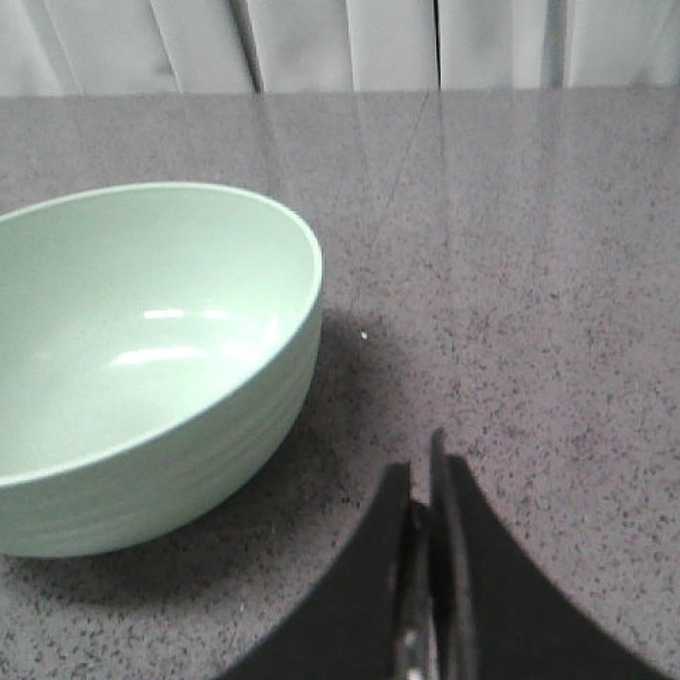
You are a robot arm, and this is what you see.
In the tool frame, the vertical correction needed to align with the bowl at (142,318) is 60 millimetres down.
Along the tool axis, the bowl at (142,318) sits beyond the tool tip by 260 millimetres.
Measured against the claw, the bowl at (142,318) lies left.
